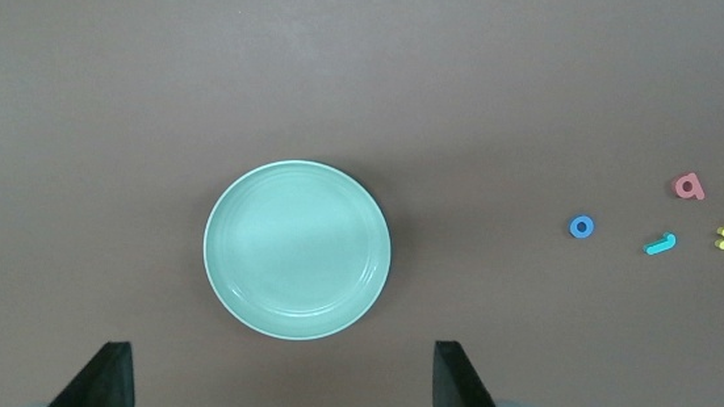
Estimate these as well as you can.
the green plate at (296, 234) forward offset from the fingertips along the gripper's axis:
38.8 cm
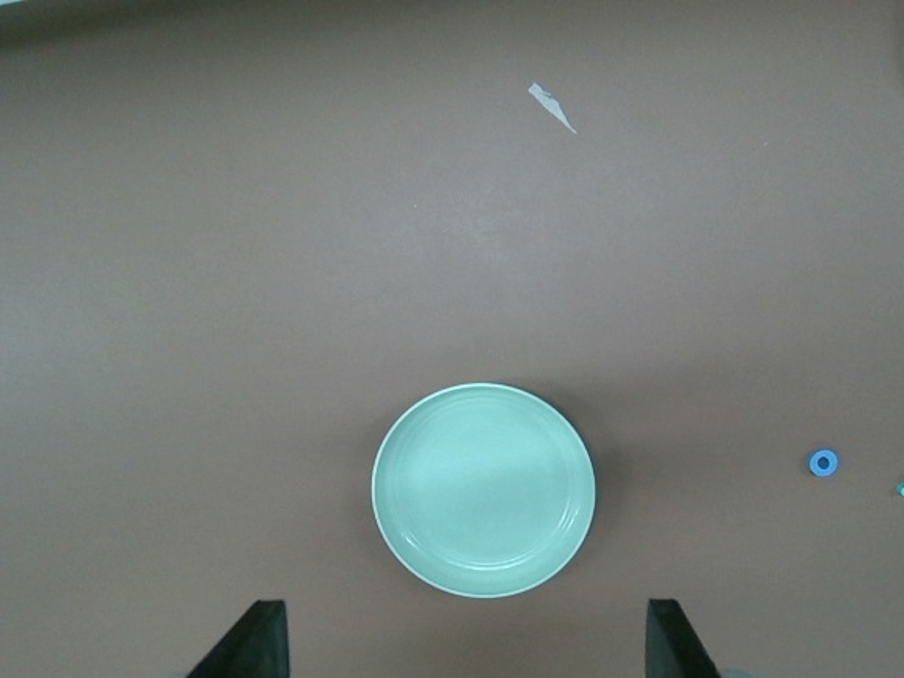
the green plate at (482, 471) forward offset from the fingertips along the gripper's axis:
38.8 cm
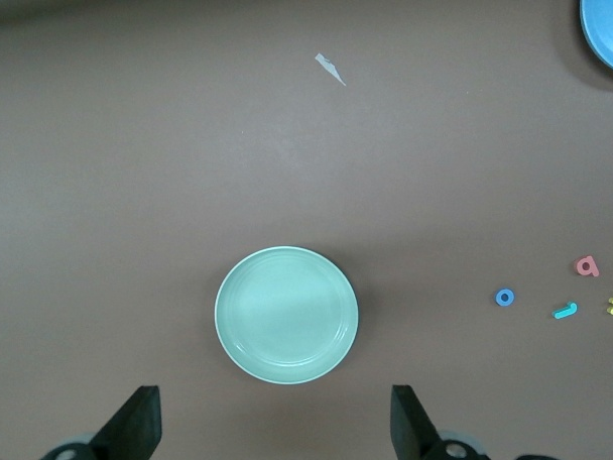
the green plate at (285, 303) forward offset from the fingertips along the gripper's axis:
38.8 cm
